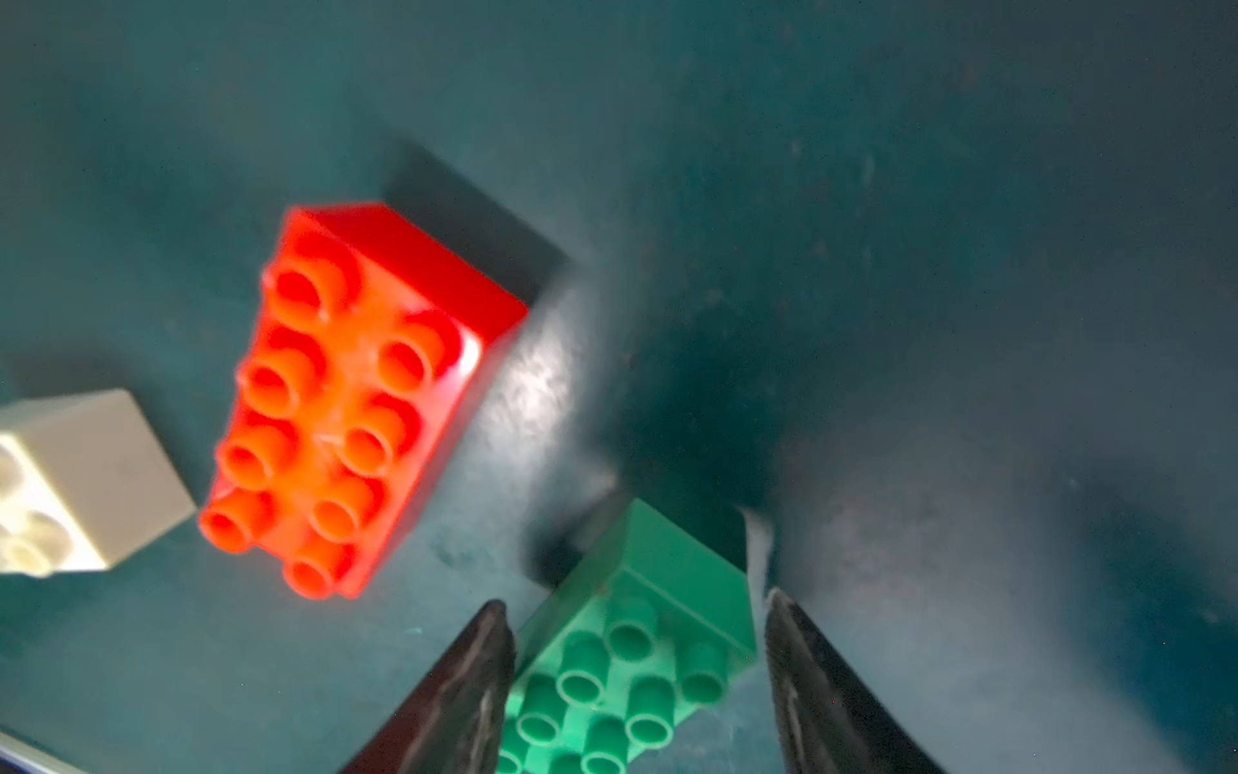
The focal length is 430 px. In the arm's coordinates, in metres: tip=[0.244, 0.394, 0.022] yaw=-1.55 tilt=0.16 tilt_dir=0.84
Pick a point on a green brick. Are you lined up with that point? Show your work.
Green brick: pixel (638, 643)
Going straight down, the gripper lands at: (626, 629)
Offset right in the picture: about 0.004 m
Offset up in the picture: about 0.011 m, after correcting for the viewing angle (in raw pixels, the point is below the landing spot)
Picture right, in the arm's axes = (cos(yaw), sin(yaw)) = (cos(-1.55), sin(-1.55)) = (0.021, -1.000)
Picture up, in the arm's axes = (-sin(yaw), cos(yaw)) = (1.000, 0.021)
Move = offset right * picture right + offset up * picture up = 0.004 * (0.021, -1.000) + 0.011 * (1.000, 0.021) = (0.011, -0.004) m
New position = tip + move = (0.244, 0.394) + (0.011, -0.004) = (0.255, 0.390) m
Length of the move = sqrt(0.011^2 + (-0.004)^2) = 0.012 m
Lined up (within 0.02 m)? 0.012 < 0.02, so yes
